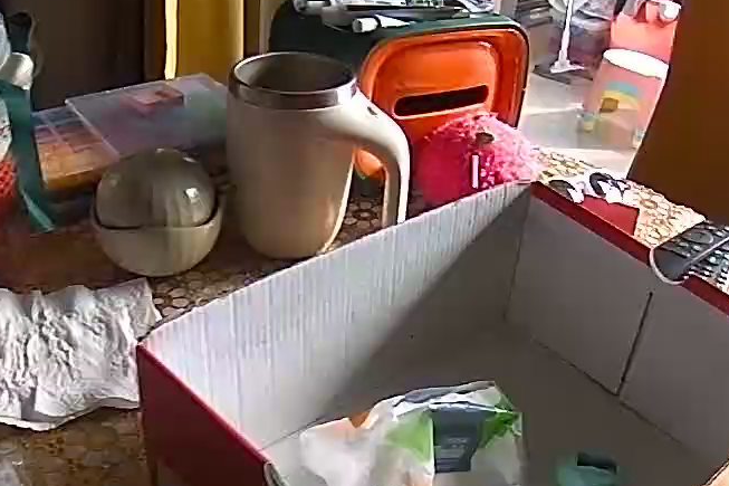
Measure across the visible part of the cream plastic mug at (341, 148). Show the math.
Actual size ~ 12.6 cm
Edges: (226, 163), (406, 141)
Apparent size = sqrt((406 - 226)**2 + (163 - 141)**2) = 181 px
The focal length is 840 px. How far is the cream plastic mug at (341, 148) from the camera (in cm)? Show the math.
Distance = focal length * actual size / apparent size = 840 * 12.6 / 181 = 58.5 cm
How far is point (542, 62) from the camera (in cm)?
254.5
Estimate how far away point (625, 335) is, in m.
0.474
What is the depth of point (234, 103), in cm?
55.0
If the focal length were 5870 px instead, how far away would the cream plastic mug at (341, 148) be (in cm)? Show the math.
Distance = focal length * actual size / apparent size = 5870 * 12.6 / 181 = 408.6 cm
